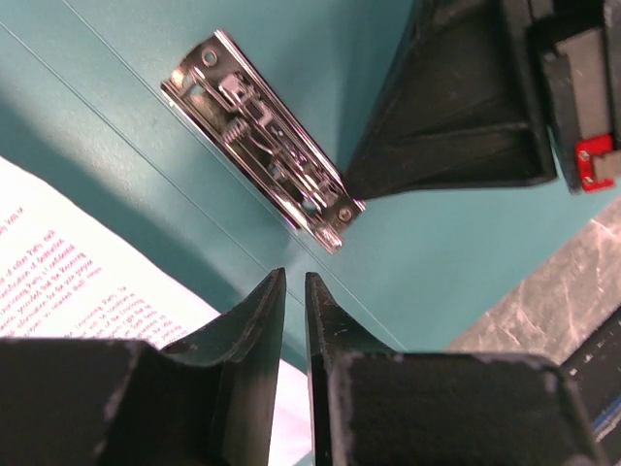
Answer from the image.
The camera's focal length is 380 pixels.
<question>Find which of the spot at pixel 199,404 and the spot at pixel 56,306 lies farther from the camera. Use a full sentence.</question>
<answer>Looking at the spot at pixel 199,404 and the spot at pixel 56,306, the one further back is the spot at pixel 56,306.</answer>
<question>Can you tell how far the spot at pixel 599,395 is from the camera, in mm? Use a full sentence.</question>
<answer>The range from the camera to the spot at pixel 599,395 is 31 millimetres.</answer>
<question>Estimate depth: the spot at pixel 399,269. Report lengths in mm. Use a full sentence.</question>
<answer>The image puts the spot at pixel 399,269 at a depth of 200 millimetres.</answer>
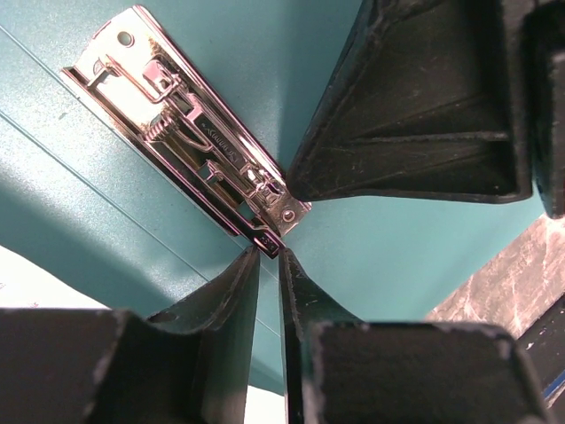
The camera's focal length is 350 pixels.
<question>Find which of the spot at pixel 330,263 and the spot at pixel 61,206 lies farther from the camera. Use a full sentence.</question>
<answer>Looking at the spot at pixel 330,263 and the spot at pixel 61,206, the one further back is the spot at pixel 330,263.</answer>
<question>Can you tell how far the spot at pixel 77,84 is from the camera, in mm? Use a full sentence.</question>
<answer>The range from the camera to the spot at pixel 77,84 is 113 millimetres.</answer>
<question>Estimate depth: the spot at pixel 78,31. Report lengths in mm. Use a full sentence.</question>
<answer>The image puts the spot at pixel 78,31 at a depth of 108 millimetres.</answer>
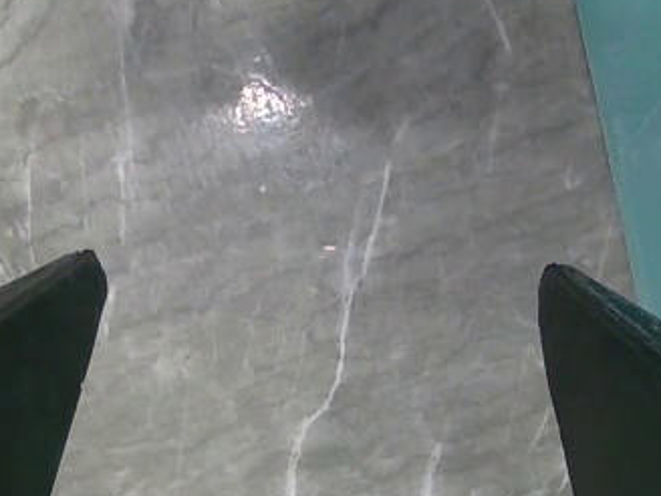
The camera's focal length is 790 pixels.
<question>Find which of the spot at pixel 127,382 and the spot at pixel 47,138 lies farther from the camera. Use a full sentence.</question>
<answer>Looking at the spot at pixel 127,382 and the spot at pixel 47,138, the one further back is the spot at pixel 127,382.</answer>
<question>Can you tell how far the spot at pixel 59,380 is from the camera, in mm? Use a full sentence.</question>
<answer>The range from the camera to the spot at pixel 59,380 is 134 millimetres.</answer>
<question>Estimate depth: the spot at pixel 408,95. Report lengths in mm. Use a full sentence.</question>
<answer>The image puts the spot at pixel 408,95 at a depth of 198 millimetres.</answer>
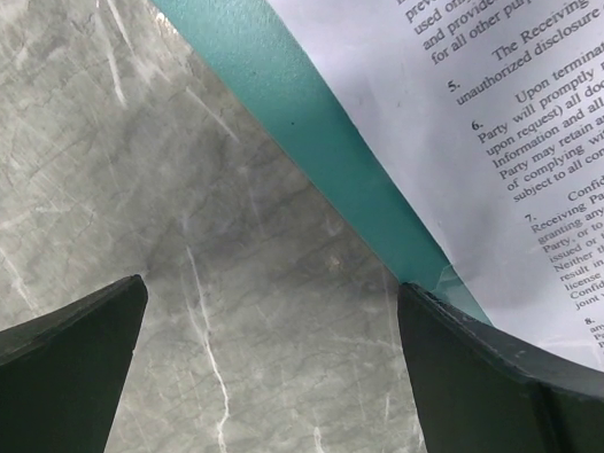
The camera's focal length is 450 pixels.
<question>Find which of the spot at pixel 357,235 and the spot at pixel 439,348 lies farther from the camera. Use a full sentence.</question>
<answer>Looking at the spot at pixel 357,235 and the spot at pixel 439,348, the one further back is the spot at pixel 357,235.</answer>
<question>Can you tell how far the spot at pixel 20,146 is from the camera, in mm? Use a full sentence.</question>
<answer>The range from the camera to the spot at pixel 20,146 is 136 millimetres.</answer>
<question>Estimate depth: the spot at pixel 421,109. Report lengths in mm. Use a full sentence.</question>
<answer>The image puts the spot at pixel 421,109 at a depth of 122 millimetres.</answer>
